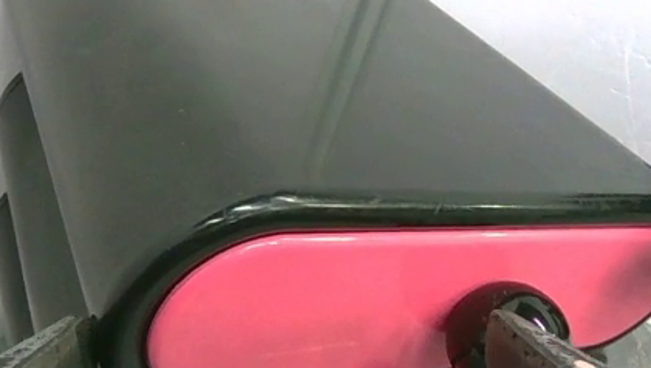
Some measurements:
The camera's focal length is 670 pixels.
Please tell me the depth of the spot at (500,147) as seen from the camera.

18.5 cm.

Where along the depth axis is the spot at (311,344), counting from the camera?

15.1 cm.

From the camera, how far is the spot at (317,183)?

14.0 cm.

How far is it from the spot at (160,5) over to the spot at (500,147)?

10.6 cm.

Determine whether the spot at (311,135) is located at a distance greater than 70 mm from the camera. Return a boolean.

True

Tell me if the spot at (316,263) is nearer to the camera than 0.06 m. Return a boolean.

False

